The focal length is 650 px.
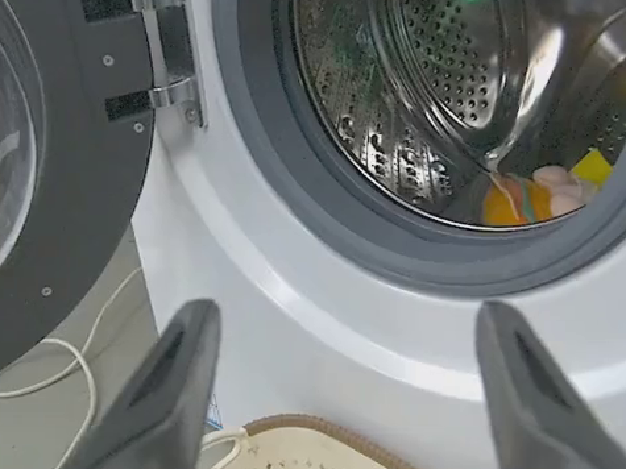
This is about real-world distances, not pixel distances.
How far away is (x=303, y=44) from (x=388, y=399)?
0.317 meters

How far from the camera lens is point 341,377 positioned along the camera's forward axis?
572 mm

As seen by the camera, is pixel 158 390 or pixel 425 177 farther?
pixel 425 177

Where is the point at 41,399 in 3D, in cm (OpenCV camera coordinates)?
(-37.6, 22.9, 88.2)

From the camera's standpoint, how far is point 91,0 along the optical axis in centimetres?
47.4

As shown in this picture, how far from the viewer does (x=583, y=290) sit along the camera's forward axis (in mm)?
409

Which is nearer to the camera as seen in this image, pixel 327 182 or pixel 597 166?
pixel 327 182

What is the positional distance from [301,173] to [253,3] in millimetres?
133

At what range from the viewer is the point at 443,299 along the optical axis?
0.487m

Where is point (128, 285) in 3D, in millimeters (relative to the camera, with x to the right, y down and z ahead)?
(-320, 90, 1123)

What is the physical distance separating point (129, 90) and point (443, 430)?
1.210 ft

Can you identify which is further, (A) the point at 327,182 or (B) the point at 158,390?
(A) the point at 327,182

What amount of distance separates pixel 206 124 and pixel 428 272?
0.754 ft

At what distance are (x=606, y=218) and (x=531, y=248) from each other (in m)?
0.055

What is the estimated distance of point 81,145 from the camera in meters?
0.504

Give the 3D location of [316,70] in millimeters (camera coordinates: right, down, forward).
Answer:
(3, -149, 605)

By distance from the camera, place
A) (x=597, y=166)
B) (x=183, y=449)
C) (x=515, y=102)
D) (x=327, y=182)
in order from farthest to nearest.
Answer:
1. (x=515, y=102)
2. (x=597, y=166)
3. (x=327, y=182)
4. (x=183, y=449)

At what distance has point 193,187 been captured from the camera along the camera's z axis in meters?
0.593

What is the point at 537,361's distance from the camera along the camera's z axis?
93 millimetres

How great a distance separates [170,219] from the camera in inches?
24.64

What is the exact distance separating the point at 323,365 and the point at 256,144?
8.05 inches

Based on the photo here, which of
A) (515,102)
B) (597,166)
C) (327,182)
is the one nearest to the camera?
(327,182)

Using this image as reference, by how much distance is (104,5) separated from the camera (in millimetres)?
481
